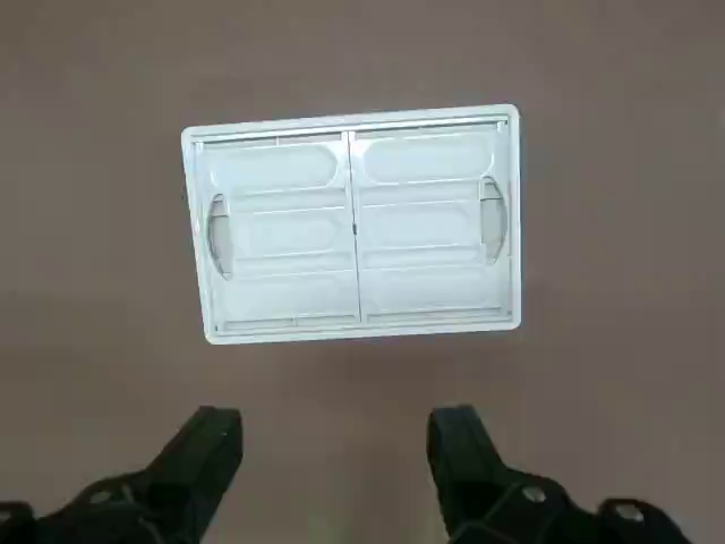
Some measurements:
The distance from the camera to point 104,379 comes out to 63.8 cm.
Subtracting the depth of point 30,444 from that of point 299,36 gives -9.3 cm.
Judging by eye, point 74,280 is 61.7 cm from the camera.
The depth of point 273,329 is 58.5 cm.
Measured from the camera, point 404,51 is 55.8 cm away.
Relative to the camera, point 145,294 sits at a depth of 61.9 cm.
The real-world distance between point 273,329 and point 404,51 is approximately 39.9 cm.
